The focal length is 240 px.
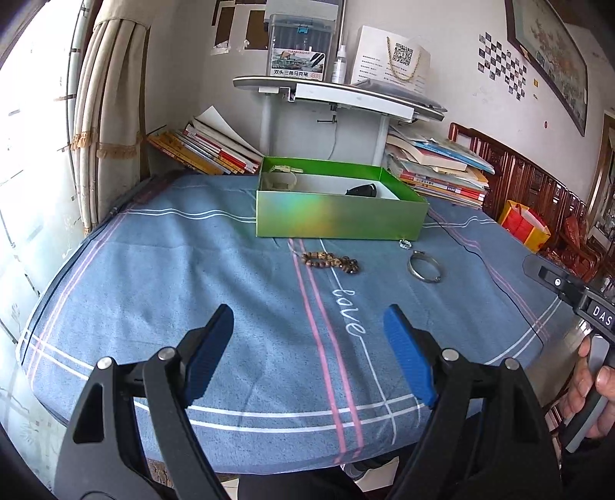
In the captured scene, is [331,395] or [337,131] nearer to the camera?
[331,395]

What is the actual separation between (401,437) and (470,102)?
1.053 m

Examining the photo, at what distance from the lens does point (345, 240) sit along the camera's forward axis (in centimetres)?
36.2

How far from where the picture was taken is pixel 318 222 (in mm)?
339

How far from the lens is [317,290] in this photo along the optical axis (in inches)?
10.50

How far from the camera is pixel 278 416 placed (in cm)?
14.3

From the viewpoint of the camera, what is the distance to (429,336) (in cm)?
8.2

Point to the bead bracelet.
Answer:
(333, 262)

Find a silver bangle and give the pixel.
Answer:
(425, 266)

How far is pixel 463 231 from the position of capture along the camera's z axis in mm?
450

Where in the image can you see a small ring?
(406, 243)

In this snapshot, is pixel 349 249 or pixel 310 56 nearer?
pixel 349 249

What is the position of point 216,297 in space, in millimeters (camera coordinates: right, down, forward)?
(-97, 57, 237)

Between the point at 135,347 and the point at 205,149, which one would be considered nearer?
the point at 135,347

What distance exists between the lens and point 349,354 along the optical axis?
198mm

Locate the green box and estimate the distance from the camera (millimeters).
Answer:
(338,217), 338 millimeters

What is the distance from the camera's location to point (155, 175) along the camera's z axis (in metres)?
0.470

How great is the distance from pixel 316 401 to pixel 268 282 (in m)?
0.145

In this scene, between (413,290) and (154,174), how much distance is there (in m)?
0.591

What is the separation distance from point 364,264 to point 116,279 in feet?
1.094

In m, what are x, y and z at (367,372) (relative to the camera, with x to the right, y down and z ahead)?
(0.054, 0.114, 0.183)

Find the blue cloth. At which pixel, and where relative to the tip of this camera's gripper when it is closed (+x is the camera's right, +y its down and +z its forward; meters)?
[192,277], offset (-0.135, 0.005, 0.124)

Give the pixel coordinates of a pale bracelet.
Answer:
(279, 181)
